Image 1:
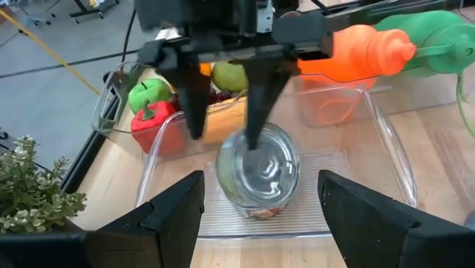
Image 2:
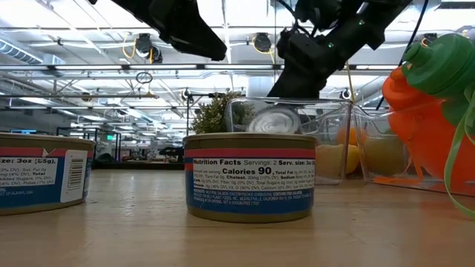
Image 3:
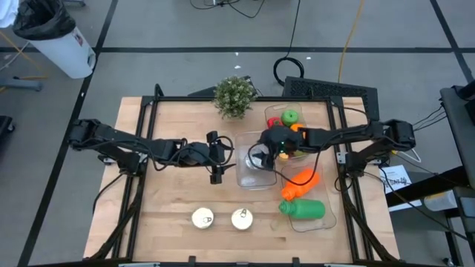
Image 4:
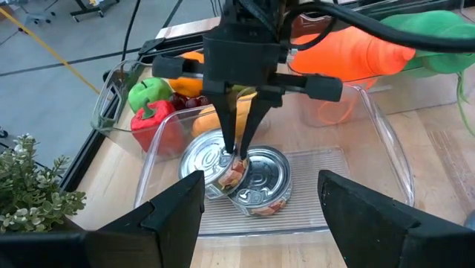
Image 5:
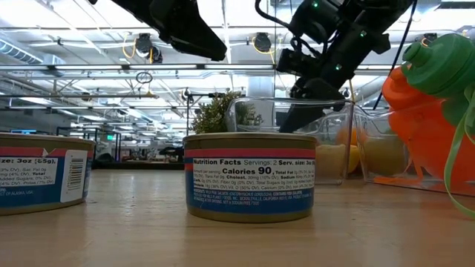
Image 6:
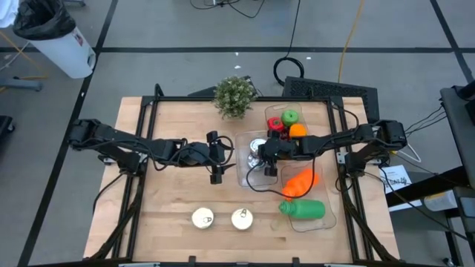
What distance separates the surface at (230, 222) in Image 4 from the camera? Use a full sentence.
Measured from the camera, the surface at (230, 222) in Image 4 is 30.6 cm away.
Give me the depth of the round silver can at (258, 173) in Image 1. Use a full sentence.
The distance between the lens and the round silver can at (258, 173) in Image 1 is 24.7 cm.
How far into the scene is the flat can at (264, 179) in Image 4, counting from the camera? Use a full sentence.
The flat can at (264, 179) in Image 4 has a depth from the camera of 28.2 cm.
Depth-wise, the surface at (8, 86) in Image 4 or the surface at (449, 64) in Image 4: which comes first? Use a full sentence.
Between the surface at (449, 64) in Image 4 and the surface at (8, 86) in Image 4, the nearer to the camera turns out to be the surface at (449, 64) in Image 4.
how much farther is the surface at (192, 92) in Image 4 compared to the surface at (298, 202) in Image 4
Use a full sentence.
How much farther the surface at (192, 92) in Image 4 is than the surface at (298, 202) in Image 4 from the camera: 8.2 cm.
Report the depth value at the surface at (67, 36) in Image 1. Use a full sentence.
Seen from the camera, the surface at (67, 36) in Image 1 lies at a depth of 365.1 cm.
